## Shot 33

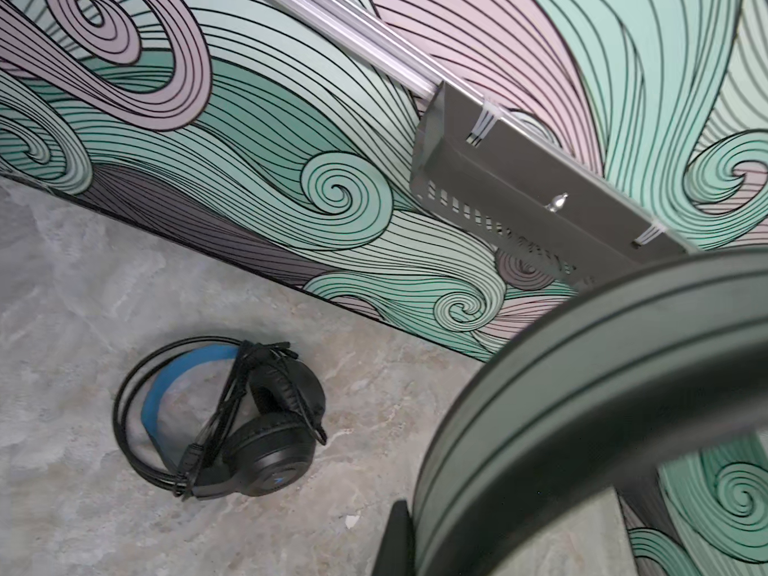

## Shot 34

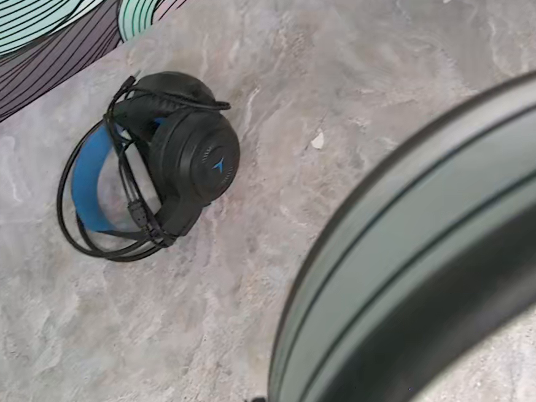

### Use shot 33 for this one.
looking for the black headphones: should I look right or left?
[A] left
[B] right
A

